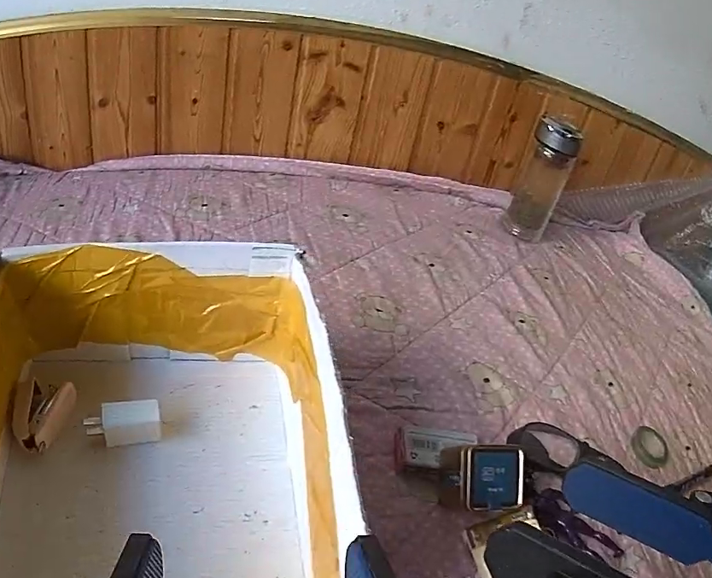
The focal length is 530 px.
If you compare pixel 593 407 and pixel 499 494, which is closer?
pixel 499 494

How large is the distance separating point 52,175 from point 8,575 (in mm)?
570

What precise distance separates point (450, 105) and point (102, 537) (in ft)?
2.301

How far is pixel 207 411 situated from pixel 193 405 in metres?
0.013

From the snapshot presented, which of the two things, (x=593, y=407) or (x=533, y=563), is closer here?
(x=533, y=563)

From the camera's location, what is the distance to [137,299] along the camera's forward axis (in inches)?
14.84

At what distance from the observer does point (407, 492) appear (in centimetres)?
37.8

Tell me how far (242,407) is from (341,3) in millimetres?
535

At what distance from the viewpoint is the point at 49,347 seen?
0.380 m

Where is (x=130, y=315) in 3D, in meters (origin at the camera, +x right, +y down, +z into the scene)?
(-0.176, 0.016, 0.385)

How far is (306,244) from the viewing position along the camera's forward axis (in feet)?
2.003

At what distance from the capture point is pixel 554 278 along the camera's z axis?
0.700 metres

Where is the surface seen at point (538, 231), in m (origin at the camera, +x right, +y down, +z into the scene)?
(0.282, -0.098, 0.778)

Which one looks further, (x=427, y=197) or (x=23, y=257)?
(x=427, y=197)

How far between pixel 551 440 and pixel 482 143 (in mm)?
492

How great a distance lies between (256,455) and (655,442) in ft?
1.392

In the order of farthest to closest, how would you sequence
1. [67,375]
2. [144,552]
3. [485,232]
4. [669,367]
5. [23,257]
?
[485,232]
[669,367]
[67,375]
[23,257]
[144,552]

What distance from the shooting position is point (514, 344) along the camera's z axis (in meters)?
0.555

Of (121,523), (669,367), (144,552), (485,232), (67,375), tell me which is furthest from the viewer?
(485,232)

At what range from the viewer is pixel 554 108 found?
764mm

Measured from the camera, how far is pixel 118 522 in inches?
11.79

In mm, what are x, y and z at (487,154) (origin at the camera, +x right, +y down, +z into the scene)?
(212, -219, 802)

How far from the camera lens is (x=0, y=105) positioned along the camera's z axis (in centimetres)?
57.9
